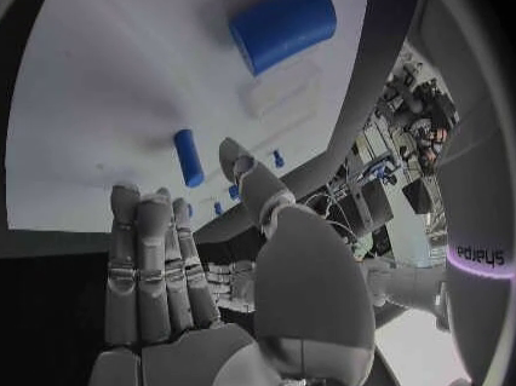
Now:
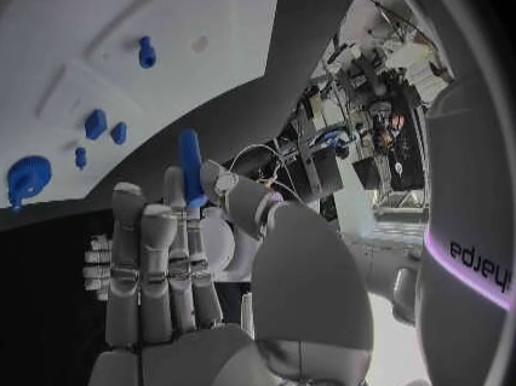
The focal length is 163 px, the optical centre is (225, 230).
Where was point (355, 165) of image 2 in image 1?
[404, 190]
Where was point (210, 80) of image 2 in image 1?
[295, 158]
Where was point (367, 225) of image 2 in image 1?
[422, 252]
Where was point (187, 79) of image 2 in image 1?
[284, 160]
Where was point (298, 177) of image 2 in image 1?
[351, 213]
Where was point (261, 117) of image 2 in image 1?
[320, 171]
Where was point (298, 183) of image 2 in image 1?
[351, 219]
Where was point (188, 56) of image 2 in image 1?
[289, 150]
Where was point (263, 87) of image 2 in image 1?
[324, 154]
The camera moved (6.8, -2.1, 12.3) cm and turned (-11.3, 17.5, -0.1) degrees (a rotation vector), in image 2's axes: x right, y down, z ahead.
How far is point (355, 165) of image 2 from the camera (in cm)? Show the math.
Match in image 1: (404, 190)
Lens distortion: too large to triangulate
Estimated depth ≈ 245.9 cm
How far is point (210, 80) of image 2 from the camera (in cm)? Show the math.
Match in image 1: (295, 158)
Lens distortion: too large to triangulate
Estimated depth ≈ 17.3 cm
